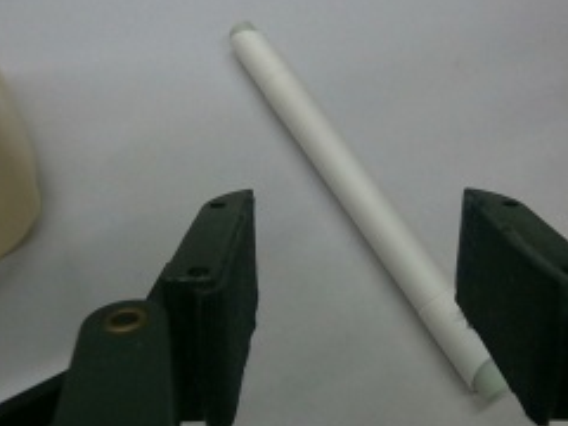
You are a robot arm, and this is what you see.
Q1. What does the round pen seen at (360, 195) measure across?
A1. approx. 1.2cm

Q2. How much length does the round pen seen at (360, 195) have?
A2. approx. 14.8cm

